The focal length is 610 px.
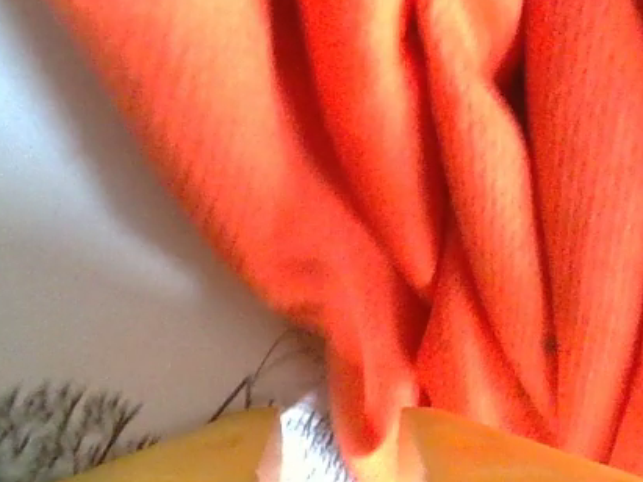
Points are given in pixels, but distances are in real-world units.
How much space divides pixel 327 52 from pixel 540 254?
0.042 meters

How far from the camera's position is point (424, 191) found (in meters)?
0.084

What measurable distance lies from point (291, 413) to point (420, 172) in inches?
1.77

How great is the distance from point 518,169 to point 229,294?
4.3cm

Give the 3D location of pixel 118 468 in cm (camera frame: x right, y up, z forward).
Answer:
(-2.5, -2.7, 7.5)

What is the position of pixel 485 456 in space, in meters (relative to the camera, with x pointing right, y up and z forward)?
(0.020, -0.026, 0.075)

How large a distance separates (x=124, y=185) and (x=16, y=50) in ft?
0.062

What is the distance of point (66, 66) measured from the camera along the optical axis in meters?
0.066

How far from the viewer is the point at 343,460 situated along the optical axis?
11.0 centimetres

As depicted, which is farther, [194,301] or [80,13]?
[194,301]

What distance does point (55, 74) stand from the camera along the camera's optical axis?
0.215ft

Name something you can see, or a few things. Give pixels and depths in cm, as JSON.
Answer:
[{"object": "orange t-shirt", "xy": [574, 149], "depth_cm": 8.0}]

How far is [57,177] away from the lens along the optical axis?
68 mm

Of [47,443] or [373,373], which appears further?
[373,373]

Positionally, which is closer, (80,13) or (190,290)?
(80,13)

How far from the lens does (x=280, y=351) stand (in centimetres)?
9.6

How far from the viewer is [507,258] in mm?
85

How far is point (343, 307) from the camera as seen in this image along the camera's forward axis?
88 mm
